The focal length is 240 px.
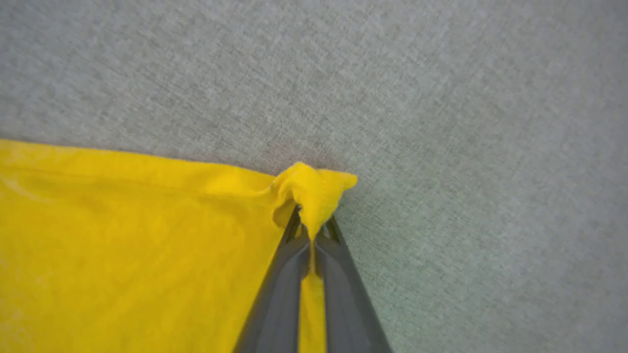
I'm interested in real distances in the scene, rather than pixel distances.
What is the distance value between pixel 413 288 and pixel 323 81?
89mm

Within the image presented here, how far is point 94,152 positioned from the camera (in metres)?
0.077

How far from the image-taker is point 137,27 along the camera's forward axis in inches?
2.90

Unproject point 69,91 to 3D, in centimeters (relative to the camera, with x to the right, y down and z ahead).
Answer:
(-7.8, -2.7, 7.4)

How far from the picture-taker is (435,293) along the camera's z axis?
101mm

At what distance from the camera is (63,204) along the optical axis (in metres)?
0.077

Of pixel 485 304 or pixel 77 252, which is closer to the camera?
pixel 77 252

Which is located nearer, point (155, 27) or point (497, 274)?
point (155, 27)

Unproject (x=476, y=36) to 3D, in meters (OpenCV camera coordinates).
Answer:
(0.062, -0.053, 0.089)

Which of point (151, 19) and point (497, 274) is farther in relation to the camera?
point (497, 274)

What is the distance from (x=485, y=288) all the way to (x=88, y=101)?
0.167 metres

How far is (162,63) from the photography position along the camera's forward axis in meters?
0.076

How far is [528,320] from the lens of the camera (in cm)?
11.0

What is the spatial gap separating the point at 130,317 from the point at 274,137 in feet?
0.270

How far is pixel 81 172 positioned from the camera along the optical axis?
0.076 meters

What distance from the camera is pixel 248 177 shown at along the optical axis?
3.26 inches

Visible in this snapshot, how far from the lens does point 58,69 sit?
0.072 m

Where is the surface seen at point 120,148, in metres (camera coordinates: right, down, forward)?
(-0.064, -0.009, 0.079)

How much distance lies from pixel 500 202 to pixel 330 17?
3.87 inches

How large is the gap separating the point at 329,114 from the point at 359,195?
0.103 feet

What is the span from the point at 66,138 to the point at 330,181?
0.088 metres
